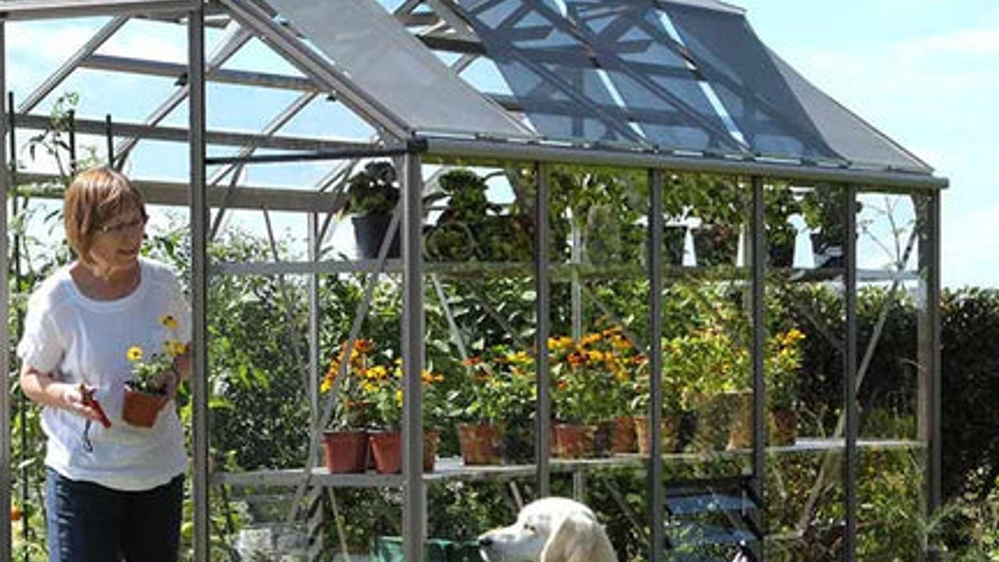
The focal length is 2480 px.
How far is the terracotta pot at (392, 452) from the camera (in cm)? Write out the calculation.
Edge pixels: (368, 452), (437, 447)
Actual size ≈ 24.8 cm
Apparent size = √((437 − 368)² + (452 − 447)²) = 69 px
Distance = focal length × actual size ÷ apparent size = 2480 × 24.8 ÷ 69 = 891.4 cm
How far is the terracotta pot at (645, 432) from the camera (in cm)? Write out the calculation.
Edge pixels: (634, 432), (679, 432)
Actual size ≈ 18.4 cm
Apparent size = 679 − 634 = 45 px
Distance = focal length × actual size ÷ apparent size = 2480 × 18.4 ÷ 45 = 1014.0 cm
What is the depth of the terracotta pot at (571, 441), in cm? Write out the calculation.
Edge pixels: (551, 441), (597, 441)
Actual size ≈ 18.1 cm
Apparent size = 597 − 551 = 46 px
Distance = focal length × actual size ÷ apparent size = 2480 × 18.1 ÷ 46 = 975.8 cm
